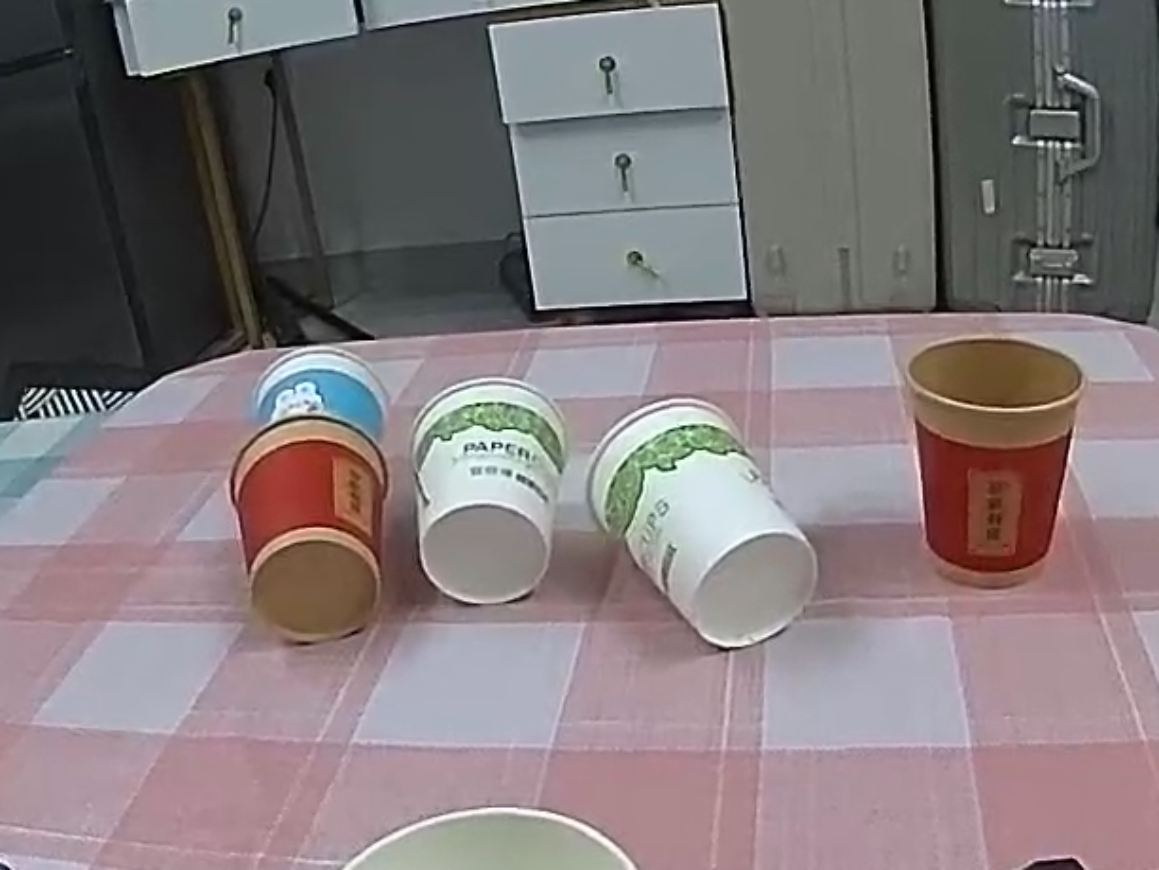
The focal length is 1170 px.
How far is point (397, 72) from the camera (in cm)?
219.0
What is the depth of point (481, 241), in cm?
235.2
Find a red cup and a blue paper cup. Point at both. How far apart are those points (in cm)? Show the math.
Red cup: pixel (1008, 528), depth: about 43.0 cm
Blue paper cup: pixel (337, 382), depth: about 57.9 cm
Difference in the image plane: about 29.3 cm
Depth difference = 57.9 - 43.0 = 14.9 cm
Total distance = sqrt(difference in the image plane^2 + depth difference^2) = sqrt(29.3^2 + 14.9^2) = 32.9 cm
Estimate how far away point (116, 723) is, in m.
0.456
